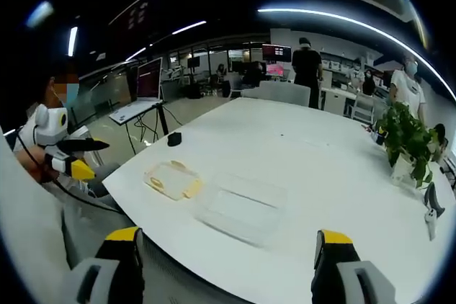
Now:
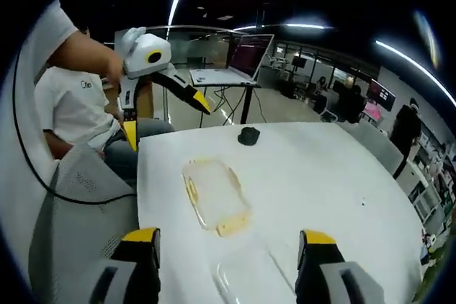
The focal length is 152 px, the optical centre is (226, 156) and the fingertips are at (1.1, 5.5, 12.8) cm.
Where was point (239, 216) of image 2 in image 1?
[193, 181]
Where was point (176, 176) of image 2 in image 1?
[141, 185]
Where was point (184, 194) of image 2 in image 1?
[152, 191]
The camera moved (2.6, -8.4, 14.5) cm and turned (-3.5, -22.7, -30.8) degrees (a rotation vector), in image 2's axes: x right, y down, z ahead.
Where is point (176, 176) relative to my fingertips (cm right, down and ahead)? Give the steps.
In image 1: (141, 185)
Lens distortion: too large to triangulate
Estimated depth ≈ 33.9 cm
Right of the camera ≈ -11.6 cm
Down from the camera ≈ 4.7 cm
From the fingertips = (right, down, depth) − fingertips = (-11.6, 4.7, 33.9) − (1.1, 5.5, 12.8) = (-12.7, -0.8, 21.1) cm
Between the fingers? no
